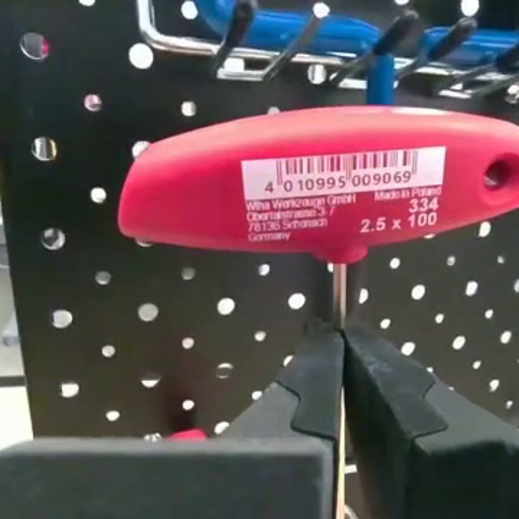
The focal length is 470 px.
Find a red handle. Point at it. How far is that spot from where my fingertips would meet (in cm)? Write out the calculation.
Where the fingertips would meet: at (344, 345), depth ≈ 11.0 cm
Red handle: at (329, 182), depth ≈ 8.2 cm
Forward = object depth - fingertip depth = 8.2 - 11.0 = -2.8 cm
Right of the fingertips ≈ -0.5 cm
Down from the fingertips ≈ -3.3 cm
Straight-line distance = √(forward² + right² + down²) = √((-2.8)² + (-0.5)² + (-3.3)²) = 4.4 cm
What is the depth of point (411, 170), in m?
0.08
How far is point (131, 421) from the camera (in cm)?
16.1
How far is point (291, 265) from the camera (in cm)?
16.3
